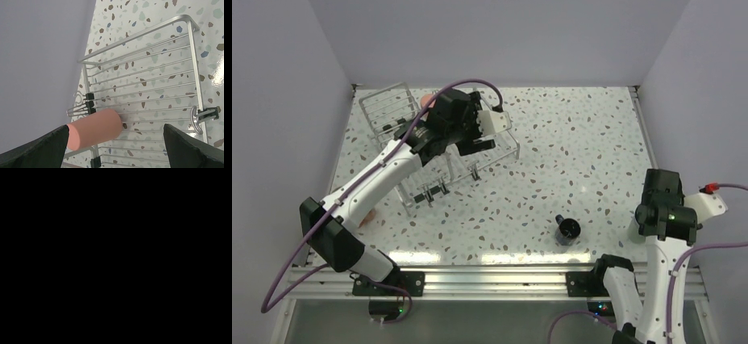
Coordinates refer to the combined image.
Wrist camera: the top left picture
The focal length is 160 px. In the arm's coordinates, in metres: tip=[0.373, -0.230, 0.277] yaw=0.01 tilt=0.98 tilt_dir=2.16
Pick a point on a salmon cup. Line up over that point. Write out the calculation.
Salmon cup: at (96, 128)
Spot straight below the gripper: (195, 105)
Offset right in the image ≈ -0.175 m
Offset up in the image ≈ -0.054 m
Image right, in the arm's axes = (cos(yaw), sin(yaw)) = (cos(0.01), sin(0.01)) = (1.000, 0.010)
Image up, in the arm's axes = (-sin(yaw), cos(yaw)) = (-0.010, 1.000)
Move = offset right × image right + offset up × image up = -0.175 × (1.000, 0.010) + (-0.054) × (-0.010, 1.000) = (-0.174, -0.056) m
Goal = tip + move = (0.373, -0.230) + (-0.174, -0.056) = (0.199, -0.286) m
Length of the move = √((-0.174)² + (-0.056)²) = 0.183 m
Lined up to begin with (within 0.02 m)? 0.183 ≥ 0.02, so no
